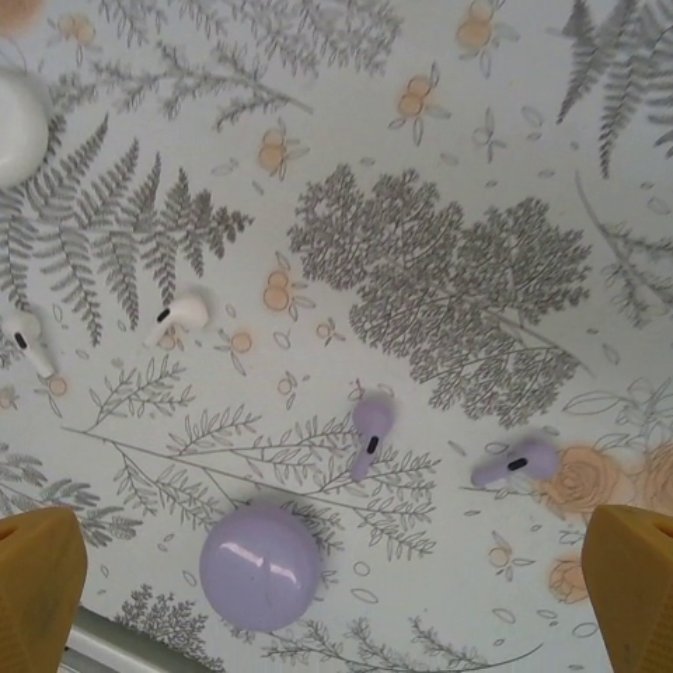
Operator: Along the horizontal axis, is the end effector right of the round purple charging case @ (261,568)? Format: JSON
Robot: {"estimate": true}
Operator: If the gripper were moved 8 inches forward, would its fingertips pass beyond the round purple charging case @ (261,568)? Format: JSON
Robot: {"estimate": true}
